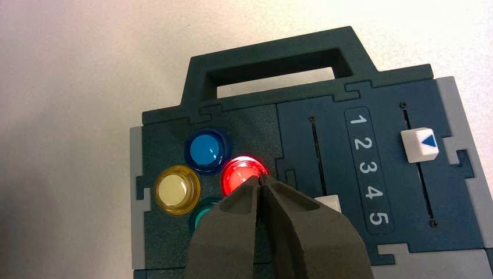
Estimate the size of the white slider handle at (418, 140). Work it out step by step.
Physical size ~ 1.9 cm
Endpoints: (415, 128), (424, 161)
Apparent size = sqrt((424 - 415)**2 + (161 - 128)**2) = 34 px
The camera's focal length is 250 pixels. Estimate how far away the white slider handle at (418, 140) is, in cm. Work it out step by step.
Distance = focal length * physical size / apparent size = 250 * 1.9 / 34 = 14.0 cm
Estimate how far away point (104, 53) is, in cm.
30.7
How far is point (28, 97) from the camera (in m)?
0.317
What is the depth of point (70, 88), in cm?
30.7
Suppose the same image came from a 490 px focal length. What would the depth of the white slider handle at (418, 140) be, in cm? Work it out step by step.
Distance = focal length * physical size / apparent size = 490 * 1.9 / 34 = 27.4 cm
